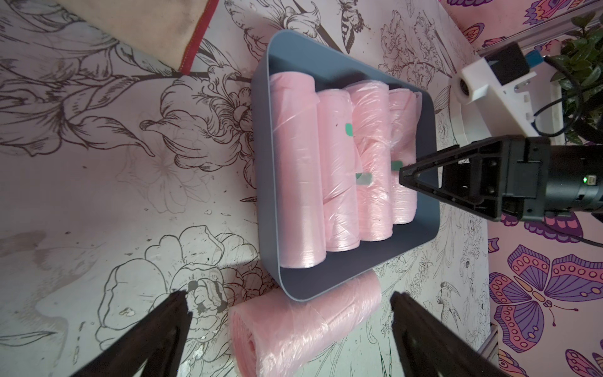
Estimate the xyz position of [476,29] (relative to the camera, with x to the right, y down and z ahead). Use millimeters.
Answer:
(460, -363, 527)

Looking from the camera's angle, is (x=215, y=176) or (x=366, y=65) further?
(x=366, y=65)

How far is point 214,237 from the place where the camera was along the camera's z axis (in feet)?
0.52

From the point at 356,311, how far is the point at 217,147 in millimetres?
169

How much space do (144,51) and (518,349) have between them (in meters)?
0.95

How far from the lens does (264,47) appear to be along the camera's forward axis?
18.7 cm

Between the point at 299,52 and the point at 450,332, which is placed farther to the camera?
the point at 299,52

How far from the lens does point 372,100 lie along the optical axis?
0.19 metres

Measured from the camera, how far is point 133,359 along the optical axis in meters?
0.06

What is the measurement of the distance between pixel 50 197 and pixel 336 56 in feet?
0.69

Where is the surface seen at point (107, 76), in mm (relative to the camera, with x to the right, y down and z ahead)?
(-109, -60, 125)

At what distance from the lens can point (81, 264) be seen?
0.12 metres

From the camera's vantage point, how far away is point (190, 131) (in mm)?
150

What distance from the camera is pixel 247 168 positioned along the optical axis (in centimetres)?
17.4

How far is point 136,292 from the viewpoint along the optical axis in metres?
0.13

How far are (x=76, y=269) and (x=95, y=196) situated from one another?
3.8 cm

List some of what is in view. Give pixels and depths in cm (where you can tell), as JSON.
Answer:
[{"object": "loose roll", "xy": [303, 323], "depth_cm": 14.7}, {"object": "slate-blue storage box", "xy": [264, 162]}]

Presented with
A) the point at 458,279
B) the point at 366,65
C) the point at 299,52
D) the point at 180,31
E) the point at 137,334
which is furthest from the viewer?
the point at 458,279
